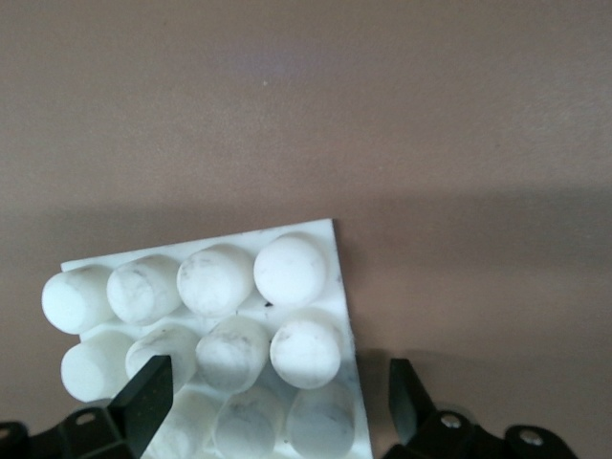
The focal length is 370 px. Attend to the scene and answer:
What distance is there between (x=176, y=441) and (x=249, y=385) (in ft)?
0.132

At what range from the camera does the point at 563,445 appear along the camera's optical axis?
3.70 inches

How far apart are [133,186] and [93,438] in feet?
0.334

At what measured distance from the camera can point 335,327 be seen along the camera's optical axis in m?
0.145

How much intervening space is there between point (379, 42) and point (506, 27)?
4.4 cm

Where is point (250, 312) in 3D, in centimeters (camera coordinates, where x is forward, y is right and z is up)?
(15.7, -2.5, -3.5)

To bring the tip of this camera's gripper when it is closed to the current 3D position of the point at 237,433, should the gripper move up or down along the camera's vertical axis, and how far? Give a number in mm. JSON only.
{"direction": "down", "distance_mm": 20}

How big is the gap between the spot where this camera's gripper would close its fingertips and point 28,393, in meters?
0.142

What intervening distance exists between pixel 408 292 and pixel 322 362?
45 mm

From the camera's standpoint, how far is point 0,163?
0.572 ft

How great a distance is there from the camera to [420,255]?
146mm

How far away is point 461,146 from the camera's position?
0.450 ft

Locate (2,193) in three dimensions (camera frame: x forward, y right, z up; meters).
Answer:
(0.177, -0.148, 0.018)

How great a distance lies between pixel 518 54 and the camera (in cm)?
13.0

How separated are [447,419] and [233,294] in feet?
0.269

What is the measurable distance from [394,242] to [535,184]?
2.18 inches

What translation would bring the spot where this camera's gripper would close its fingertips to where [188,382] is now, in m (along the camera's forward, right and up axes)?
(0.000, -0.042, -0.008)

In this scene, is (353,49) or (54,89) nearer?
(353,49)

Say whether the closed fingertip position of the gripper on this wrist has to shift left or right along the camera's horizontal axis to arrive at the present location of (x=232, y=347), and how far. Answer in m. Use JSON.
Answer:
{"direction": "left", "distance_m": 0.018}

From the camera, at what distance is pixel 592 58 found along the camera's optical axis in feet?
0.413

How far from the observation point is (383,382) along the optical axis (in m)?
0.156

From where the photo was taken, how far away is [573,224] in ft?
0.440

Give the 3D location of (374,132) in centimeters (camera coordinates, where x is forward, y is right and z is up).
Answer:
(14.2, 2.5, 3.8)

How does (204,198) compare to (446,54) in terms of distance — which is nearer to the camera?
(446,54)
